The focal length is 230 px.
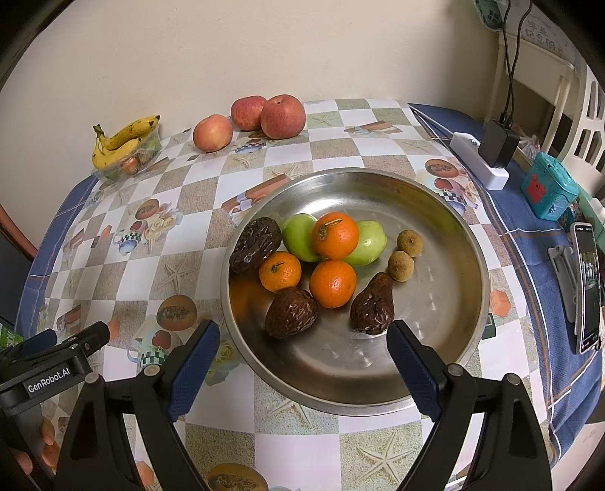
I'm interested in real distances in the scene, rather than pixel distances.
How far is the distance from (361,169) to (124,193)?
43.6 centimetres

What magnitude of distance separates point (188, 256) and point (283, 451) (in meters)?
0.223

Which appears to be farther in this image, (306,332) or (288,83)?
(288,83)

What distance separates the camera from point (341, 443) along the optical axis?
0.443 feet

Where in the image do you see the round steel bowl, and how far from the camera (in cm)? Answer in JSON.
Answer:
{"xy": [446, 227], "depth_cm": 20.0}

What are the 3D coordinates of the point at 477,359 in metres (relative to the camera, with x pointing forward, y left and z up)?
(0.147, -0.156, -0.089)

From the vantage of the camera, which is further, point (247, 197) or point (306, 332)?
point (247, 197)

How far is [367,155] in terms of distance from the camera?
0.286 metres

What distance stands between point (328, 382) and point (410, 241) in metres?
0.141

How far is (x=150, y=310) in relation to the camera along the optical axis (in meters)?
0.216

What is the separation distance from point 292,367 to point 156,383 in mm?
118

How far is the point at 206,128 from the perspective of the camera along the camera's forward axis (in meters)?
0.323

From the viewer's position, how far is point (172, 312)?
212mm

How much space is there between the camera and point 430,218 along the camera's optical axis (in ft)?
0.705

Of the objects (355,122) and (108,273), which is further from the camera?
(355,122)

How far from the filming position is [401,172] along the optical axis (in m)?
0.266

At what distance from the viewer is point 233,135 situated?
1.300ft

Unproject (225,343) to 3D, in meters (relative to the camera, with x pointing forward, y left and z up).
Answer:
(0.190, 0.067, -0.075)
